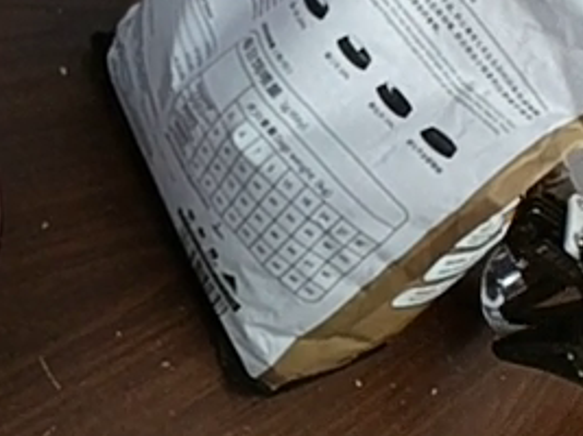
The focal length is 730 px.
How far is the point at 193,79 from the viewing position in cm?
32.9

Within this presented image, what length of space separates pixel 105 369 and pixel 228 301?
7.1 cm

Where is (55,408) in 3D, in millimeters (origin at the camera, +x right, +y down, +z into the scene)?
(-111, 94, 335)

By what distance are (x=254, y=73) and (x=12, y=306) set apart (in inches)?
6.64

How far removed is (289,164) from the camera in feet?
1.001

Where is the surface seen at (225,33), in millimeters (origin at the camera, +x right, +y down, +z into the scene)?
(-29, -85, 330)

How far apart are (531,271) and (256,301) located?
187mm

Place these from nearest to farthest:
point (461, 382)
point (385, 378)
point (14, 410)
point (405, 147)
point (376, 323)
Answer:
point (405, 147)
point (14, 410)
point (376, 323)
point (385, 378)
point (461, 382)

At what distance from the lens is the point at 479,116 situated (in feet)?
0.956

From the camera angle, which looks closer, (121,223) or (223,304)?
(223,304)

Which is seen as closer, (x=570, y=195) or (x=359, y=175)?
(x=359, y=175)

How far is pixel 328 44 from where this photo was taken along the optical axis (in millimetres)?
292

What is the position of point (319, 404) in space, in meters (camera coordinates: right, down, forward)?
(0.018, 0.109, 0.423)

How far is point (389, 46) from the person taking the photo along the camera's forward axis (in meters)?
0.296

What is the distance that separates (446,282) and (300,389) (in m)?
0.120

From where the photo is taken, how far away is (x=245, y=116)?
0.309m

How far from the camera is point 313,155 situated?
30.3 centimetres

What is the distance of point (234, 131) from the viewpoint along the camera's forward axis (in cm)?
31.3

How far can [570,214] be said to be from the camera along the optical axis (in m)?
0.373

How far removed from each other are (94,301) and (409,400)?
0.700 ft

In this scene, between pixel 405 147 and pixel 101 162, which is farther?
pixel 101 162

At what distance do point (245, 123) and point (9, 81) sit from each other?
0.604ft

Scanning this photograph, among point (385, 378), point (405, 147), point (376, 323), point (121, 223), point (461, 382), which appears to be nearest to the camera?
point (405, 147)
